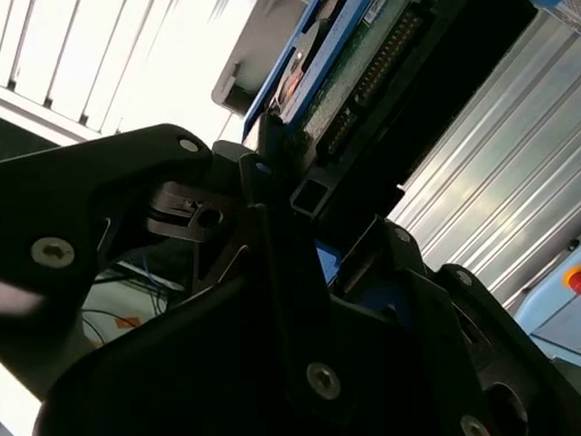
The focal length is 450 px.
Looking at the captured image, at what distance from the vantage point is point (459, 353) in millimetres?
88

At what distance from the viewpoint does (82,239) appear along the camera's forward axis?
0.241 ft

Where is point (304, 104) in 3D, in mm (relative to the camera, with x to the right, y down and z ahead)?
(5, -38, 147)

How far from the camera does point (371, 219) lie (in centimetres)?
12.7

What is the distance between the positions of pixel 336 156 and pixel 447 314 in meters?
0.048

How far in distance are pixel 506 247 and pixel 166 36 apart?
477 millimetres

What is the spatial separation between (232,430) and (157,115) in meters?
0.460

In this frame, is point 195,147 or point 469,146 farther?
point 469,146

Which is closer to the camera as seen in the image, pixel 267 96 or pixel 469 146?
pixel 267 96

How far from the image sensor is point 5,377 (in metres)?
0.064

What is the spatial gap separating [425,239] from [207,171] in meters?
0.501

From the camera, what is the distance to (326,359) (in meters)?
0.073

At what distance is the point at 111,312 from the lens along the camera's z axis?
4.958ft

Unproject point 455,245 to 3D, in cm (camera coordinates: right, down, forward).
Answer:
(20.9, 3.4, 58.1)

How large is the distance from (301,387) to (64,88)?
489 millimetres

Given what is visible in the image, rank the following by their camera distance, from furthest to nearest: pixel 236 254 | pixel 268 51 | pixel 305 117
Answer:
pixel 268 51
pixel 305 117
pixel 236 254

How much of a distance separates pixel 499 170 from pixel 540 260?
0.157 meters

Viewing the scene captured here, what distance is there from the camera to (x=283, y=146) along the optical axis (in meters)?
0.147

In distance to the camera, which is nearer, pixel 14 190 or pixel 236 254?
pixel 14 190

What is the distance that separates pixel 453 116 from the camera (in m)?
0.113

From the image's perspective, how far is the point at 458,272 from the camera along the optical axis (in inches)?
5.06

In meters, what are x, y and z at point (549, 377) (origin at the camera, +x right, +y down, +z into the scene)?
(0.057, 0.035, 0.101)

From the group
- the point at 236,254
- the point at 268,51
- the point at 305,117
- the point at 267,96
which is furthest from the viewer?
the point at 268,51
